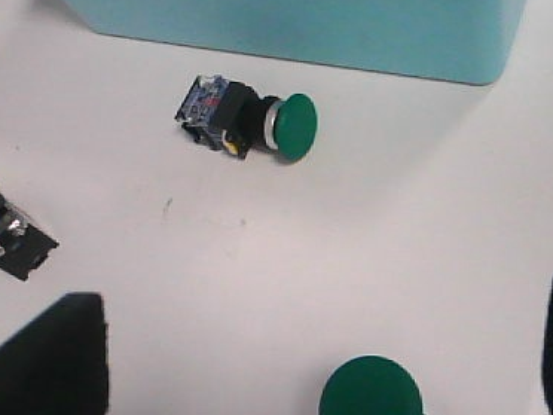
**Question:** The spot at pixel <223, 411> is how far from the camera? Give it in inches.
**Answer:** 14.5 in

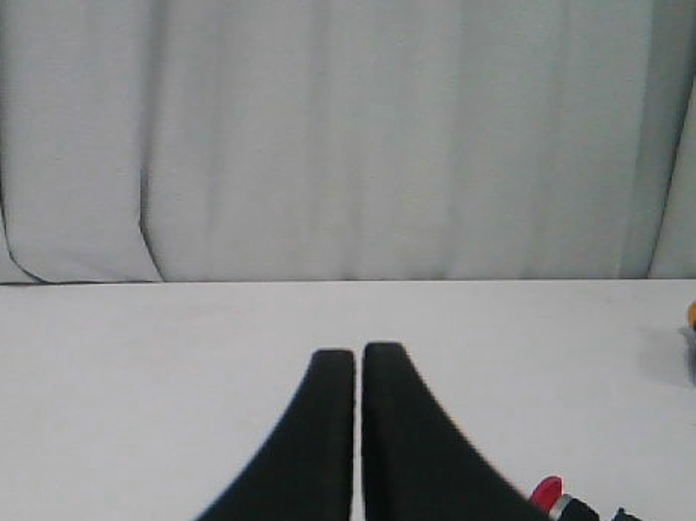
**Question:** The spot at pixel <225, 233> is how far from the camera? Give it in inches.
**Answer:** 26.2 in

